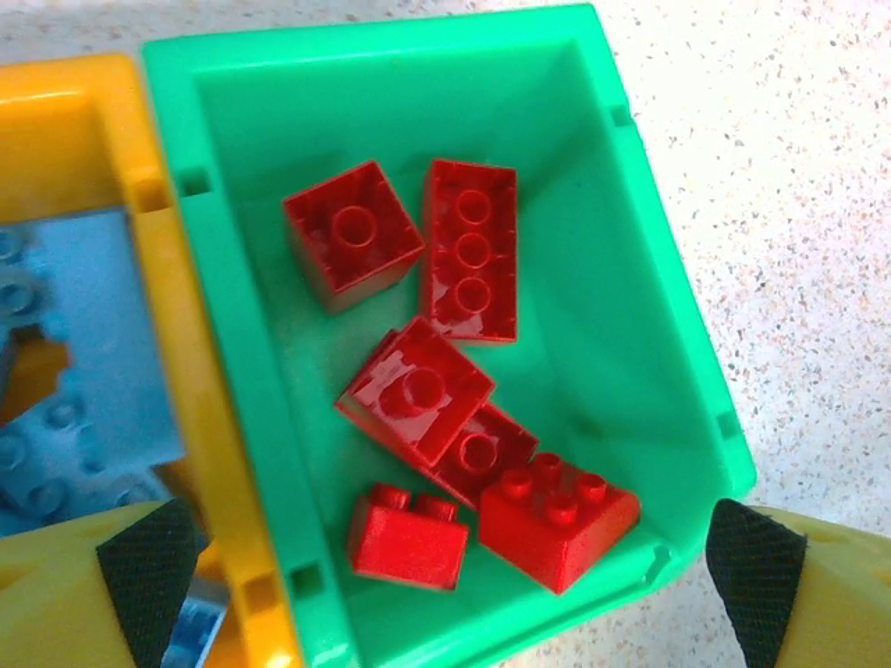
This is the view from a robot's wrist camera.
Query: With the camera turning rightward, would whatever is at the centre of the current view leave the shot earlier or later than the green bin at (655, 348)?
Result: Earlier
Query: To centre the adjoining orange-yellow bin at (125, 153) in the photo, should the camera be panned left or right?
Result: Left
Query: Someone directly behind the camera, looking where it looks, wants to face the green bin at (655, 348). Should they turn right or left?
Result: Right
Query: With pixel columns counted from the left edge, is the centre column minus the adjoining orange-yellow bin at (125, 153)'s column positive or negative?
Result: Positive
